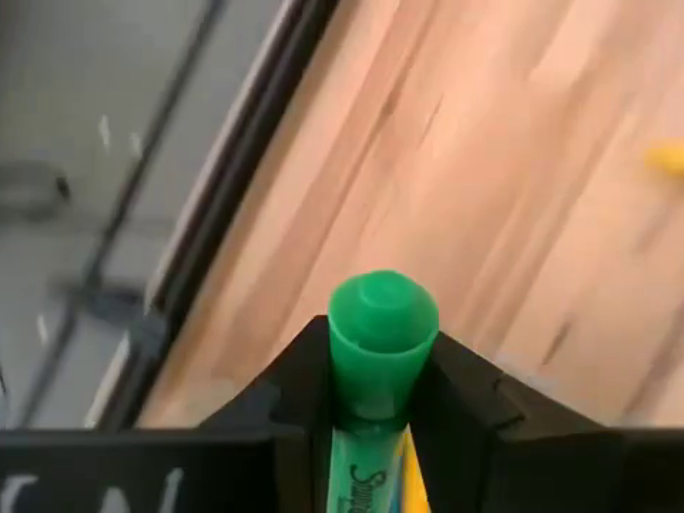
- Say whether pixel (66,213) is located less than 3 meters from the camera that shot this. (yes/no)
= Yes
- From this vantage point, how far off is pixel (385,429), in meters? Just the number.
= 0.086
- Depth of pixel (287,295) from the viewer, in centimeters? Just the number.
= 28.0
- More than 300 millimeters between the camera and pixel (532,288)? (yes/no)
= No
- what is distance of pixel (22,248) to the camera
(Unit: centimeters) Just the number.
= 159.2
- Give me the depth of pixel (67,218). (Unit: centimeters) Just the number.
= 151.9
